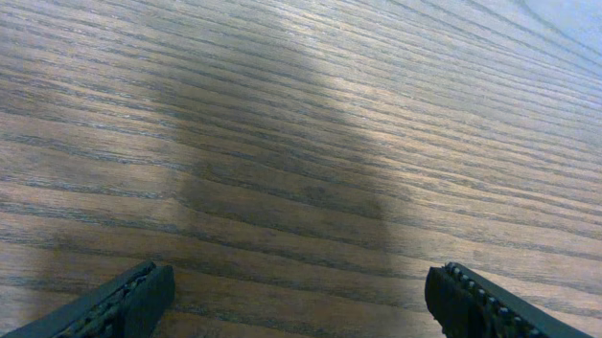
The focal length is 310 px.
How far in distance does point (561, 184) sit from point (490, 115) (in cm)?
5.8

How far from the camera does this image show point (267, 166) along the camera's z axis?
0.414 ft

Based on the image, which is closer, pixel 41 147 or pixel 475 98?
pixel 41 147

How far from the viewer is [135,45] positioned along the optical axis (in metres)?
0.126

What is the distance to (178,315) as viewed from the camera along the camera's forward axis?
0.326 feet

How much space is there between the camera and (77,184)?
103 millimetres

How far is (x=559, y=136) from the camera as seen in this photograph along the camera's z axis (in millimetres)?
193

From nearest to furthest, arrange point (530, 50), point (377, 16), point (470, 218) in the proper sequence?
1. point (470, 218)
2. point (377, 16)
3. point (530, 50)

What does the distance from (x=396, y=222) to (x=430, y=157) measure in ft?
0.136

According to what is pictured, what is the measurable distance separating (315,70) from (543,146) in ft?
0.479

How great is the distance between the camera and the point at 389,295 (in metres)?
0.124

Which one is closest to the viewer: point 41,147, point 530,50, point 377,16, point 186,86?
point 41,147

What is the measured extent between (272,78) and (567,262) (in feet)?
0.582

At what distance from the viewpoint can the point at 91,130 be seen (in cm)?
11.0

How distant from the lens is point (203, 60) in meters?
0.133

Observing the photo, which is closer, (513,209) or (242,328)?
(242,328)

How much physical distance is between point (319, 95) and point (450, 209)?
3.23 inches

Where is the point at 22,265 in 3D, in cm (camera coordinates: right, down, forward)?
(-8.3, 2.9, 9.1)

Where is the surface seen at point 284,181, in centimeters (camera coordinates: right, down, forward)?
(-0.7, 0.5, 12.6)

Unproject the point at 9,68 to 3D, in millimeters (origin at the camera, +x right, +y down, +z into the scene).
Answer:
(-102, -35, 108)

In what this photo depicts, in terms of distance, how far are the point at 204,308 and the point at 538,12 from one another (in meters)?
0.299

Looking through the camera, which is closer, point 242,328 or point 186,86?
point 242,328

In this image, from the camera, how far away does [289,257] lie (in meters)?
0.117
